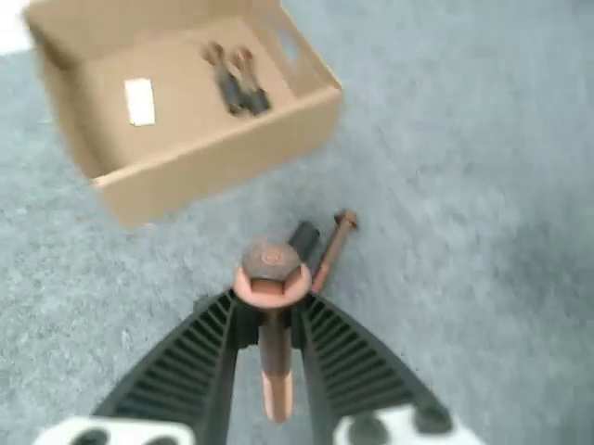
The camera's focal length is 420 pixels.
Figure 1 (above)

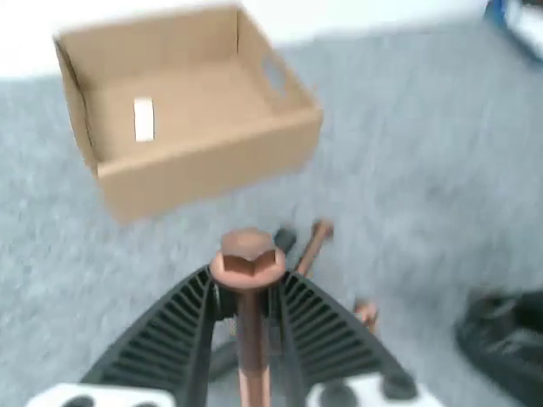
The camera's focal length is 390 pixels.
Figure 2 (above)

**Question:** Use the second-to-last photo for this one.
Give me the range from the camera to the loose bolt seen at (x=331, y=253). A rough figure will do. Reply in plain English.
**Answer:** About 13 in from the camera.

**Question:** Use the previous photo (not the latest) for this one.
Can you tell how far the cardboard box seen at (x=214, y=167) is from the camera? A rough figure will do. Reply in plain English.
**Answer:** Maybe 12 in.

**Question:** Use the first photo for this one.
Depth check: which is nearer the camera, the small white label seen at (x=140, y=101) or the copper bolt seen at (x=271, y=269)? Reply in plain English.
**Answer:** The copper bolt, I think.

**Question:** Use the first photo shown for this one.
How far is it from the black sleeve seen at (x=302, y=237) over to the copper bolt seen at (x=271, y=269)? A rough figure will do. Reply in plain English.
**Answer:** Straight line: 8 in.

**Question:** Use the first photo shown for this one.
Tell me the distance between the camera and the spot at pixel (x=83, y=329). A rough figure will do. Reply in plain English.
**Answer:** 12 in.

